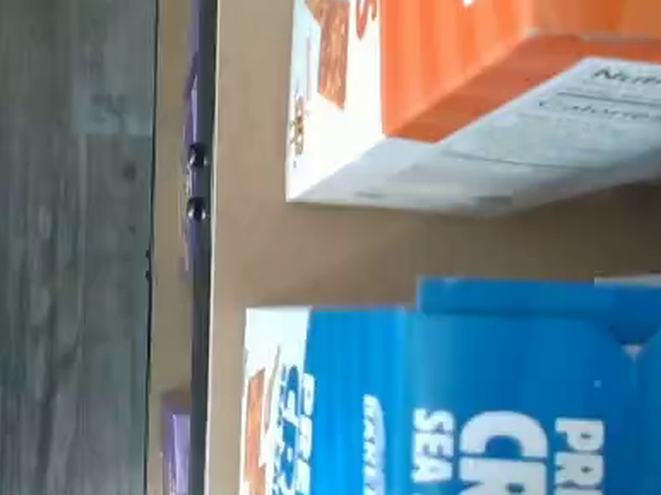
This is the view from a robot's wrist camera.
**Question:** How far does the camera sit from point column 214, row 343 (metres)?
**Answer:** The depth is 0.333 m.

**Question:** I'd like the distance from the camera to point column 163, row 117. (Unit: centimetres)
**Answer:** The camera is 99.3 cm from point column 163, row 117.

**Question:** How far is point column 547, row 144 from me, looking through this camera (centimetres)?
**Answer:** It's about 20.6 cm away.

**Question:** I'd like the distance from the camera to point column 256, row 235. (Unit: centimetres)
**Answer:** I'd estimate 33.6 cm.

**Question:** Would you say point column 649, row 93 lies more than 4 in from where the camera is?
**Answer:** yes

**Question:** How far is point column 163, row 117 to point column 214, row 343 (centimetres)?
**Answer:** Around 68.9 cm.

